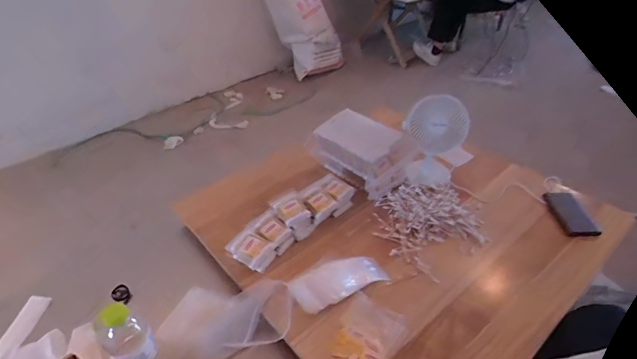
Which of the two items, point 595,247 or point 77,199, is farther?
point 77,199

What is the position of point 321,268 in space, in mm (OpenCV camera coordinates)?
(6, 173, 765)

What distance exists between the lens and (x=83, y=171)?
2.014m

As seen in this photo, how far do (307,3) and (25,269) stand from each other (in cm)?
204.8

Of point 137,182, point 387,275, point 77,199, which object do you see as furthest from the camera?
point 137,182

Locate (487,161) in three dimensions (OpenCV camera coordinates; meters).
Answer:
(0.463, -0.050, 1.078)

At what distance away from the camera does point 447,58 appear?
104.31 inches

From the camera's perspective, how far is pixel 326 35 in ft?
8.496

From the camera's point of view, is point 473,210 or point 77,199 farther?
point 77,199

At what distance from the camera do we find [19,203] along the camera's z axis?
53.26 inches

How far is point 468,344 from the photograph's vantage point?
2.293ft

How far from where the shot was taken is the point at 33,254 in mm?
1322

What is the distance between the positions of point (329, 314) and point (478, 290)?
303mm

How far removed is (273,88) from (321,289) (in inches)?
75.20

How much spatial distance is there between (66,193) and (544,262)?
1.660 m

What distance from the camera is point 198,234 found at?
94.2 centimetres

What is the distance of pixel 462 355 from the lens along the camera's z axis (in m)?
0.686

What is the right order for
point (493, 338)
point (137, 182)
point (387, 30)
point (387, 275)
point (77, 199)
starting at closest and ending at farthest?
point (493, 338)
point (387, 275)
point (77, 199)
point (137, 182)
point (387, 30)

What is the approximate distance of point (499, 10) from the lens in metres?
2.114

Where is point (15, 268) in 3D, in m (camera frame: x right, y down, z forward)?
(-0.978, 0.286, 1.271)

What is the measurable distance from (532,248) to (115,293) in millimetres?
886

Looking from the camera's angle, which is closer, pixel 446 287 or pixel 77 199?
pixel 446 287

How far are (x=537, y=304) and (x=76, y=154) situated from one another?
2082 millimetres
